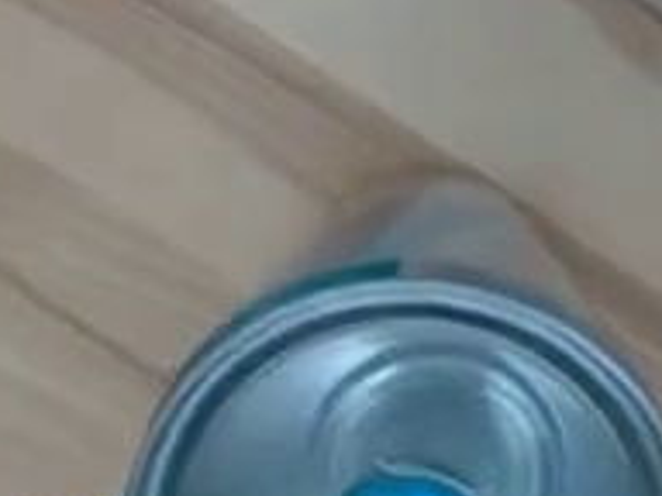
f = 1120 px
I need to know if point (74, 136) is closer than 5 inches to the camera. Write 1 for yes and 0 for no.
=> 0
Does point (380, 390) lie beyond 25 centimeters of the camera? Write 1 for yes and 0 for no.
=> 0
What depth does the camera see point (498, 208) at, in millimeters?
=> 224 millimeters.
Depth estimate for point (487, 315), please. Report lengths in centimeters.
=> 10.0 centimeters.
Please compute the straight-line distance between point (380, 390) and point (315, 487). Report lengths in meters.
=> 0.011 meters.
